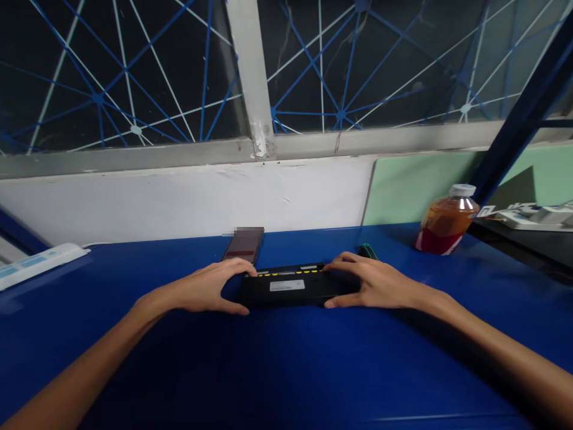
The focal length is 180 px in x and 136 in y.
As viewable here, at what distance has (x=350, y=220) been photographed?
20.12 inches

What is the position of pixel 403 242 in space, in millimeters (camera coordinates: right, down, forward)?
(284, 85, 457)

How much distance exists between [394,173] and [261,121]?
1.090ft

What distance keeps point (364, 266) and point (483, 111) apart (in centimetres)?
60.0

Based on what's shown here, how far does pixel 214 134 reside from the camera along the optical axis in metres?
0.416

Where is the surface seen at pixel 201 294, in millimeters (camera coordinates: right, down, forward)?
(-111, 136, 240)

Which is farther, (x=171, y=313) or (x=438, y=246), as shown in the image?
(x=438, y=246)

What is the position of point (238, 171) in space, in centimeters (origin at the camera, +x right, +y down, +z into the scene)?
(-10.5, -12.5, 39.5)

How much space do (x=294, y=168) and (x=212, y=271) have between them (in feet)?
1.004

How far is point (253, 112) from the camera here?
38.0 cm

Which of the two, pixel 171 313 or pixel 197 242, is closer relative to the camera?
pixel 171 313

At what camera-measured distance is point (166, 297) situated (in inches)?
8.76

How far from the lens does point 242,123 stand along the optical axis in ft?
1.330

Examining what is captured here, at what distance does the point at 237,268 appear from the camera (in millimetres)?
287

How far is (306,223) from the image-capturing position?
507 mm

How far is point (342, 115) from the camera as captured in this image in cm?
44.0

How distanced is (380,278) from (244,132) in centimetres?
45.8

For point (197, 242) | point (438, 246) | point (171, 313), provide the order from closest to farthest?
1. point (171, 313)
2. point (438, 246)
3. point (197, 242)

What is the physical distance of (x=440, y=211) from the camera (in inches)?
13.23

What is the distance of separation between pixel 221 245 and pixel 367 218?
15.34 inches

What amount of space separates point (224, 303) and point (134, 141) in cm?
50.4

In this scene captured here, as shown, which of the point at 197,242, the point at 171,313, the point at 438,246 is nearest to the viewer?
the point at 171,313
